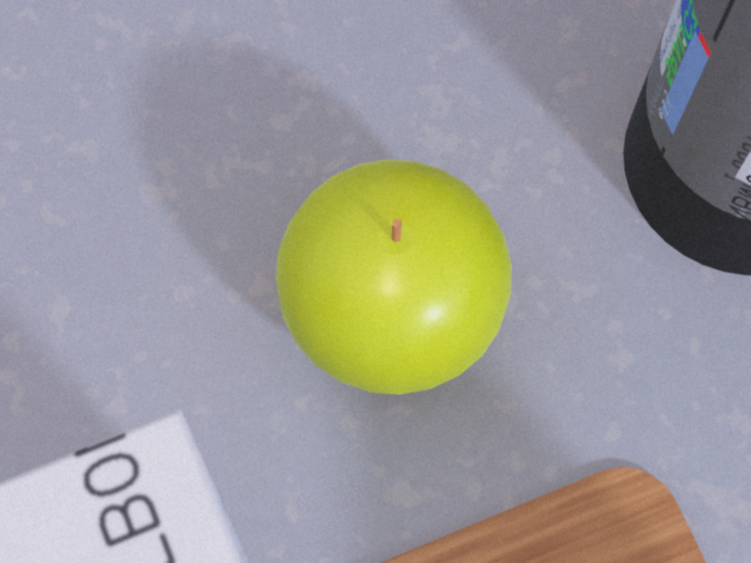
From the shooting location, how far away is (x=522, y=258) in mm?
452

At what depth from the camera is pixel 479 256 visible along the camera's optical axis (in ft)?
1.295

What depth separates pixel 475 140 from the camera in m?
0.465

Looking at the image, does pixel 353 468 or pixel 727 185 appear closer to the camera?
pixel 727 185

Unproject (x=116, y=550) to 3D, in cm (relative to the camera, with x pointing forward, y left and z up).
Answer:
(21.0, 3.7, -3.8)

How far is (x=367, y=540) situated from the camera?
423 millimetres

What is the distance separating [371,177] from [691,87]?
87 mm

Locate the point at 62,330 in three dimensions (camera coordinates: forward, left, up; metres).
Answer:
(0.443, 0.093, -0.015)

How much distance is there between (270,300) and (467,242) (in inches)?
3.11

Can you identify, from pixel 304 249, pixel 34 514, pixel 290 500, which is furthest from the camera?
pixel 290 500

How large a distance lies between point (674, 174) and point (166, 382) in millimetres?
159

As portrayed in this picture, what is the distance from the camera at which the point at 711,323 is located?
17.54 inches

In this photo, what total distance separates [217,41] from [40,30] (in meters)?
0.057

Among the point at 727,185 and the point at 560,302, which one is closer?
the point at 727,185

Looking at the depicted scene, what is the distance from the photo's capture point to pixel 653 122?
0.419 meters

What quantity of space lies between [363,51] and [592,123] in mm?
76

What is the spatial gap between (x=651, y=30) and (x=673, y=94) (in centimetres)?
8.9

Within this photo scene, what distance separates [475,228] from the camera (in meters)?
0.397

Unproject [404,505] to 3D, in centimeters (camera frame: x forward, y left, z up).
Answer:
(42.6, -0.8, -6.4)

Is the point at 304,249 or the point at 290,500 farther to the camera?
the point at 290,500

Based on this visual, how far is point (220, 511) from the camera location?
213 mm

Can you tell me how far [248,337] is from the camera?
0.443 m

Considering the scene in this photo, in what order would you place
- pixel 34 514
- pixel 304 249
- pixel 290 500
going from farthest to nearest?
pixel 290 500 > pixel 304 249 > pixel 34 514
